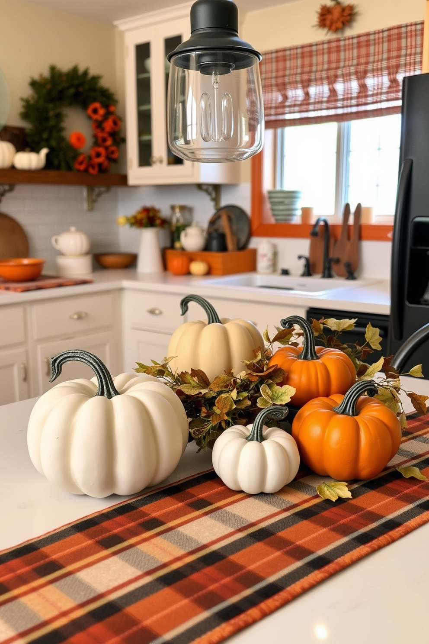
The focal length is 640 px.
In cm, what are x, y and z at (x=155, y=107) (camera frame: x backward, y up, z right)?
(-381, 128, -35)

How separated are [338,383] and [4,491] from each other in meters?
0.59

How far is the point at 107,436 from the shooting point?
95cm

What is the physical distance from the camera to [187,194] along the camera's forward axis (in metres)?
4.16

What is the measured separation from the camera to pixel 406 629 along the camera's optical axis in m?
0.69

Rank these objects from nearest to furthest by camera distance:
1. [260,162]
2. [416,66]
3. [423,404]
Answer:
[423,404] < [416,66] < [260,162]

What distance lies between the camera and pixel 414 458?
115 cm

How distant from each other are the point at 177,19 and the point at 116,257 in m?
1.47

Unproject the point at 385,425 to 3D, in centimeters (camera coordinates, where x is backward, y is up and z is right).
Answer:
(-103, -17, 27)

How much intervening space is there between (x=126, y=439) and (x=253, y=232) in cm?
309

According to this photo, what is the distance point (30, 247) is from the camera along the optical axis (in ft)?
12.9

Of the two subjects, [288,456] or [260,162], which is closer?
[288,456]

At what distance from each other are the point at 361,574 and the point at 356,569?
0.01 metres

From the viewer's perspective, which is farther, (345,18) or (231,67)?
(345,18)

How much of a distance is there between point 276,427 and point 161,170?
3036mm

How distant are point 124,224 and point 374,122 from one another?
1620mm

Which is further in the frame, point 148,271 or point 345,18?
point 148,271

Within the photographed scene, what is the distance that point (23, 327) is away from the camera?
313 cm

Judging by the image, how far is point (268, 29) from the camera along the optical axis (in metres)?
3.63

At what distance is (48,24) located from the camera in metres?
3.80

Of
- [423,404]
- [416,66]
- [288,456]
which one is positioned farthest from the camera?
[416,66]

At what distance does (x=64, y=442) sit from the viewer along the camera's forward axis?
37.5 inches

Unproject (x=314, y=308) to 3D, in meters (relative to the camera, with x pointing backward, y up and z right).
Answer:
(-2.89, 0.06, 0.45)
